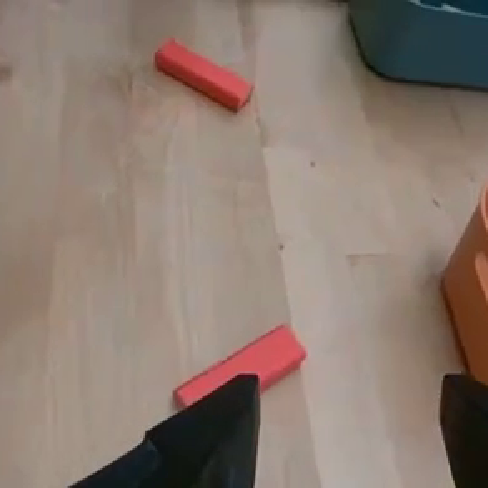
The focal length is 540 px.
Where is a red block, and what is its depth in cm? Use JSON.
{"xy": [214, 80], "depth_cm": 40.6}
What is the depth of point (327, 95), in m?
0.453
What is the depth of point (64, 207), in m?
0.336
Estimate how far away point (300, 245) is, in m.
0.367
